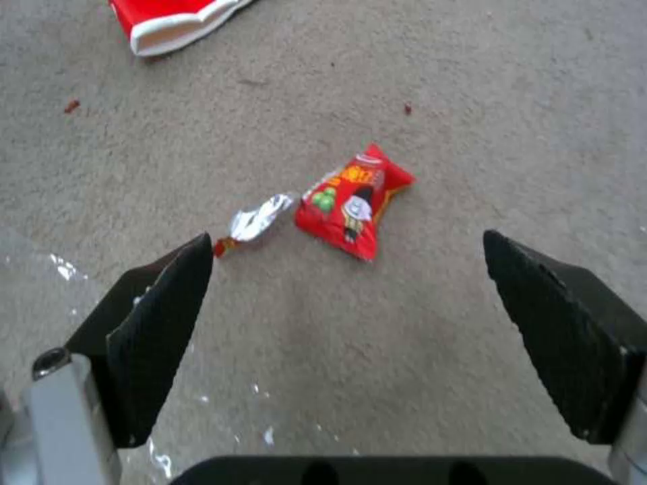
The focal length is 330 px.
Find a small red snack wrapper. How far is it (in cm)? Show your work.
Position in the image: (340, 211)
Edges: (330, 242), (379, 147)
Apparent size = sqrt((379 - 330)^2 + (242 - 147)^2) = 107 px
Physical size: about 6.0 cm
Distance from the camera = focal length * physical size / apparent size = 330 * 6.0 / 107 = 18.5 cm
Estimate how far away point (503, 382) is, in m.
0.163
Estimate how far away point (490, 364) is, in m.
0.166
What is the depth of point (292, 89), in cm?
22.7
